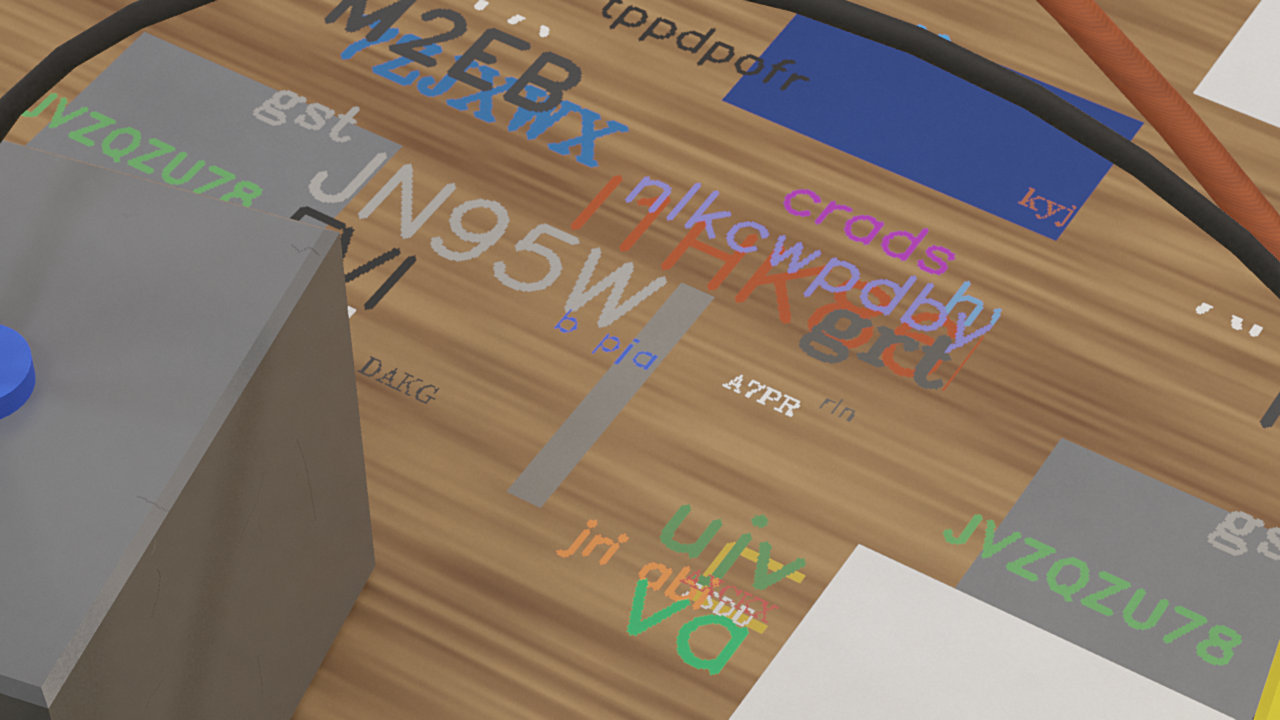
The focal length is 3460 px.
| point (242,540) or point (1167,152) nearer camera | Point (242,540). |
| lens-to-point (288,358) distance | 60 centimetres. |
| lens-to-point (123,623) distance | 56 centimetres. |
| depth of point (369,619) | 67 centimetres. |
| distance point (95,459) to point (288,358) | 4 centimetres. |
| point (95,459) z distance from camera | 57 centimetres. |
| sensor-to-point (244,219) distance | 60 centimetres. |
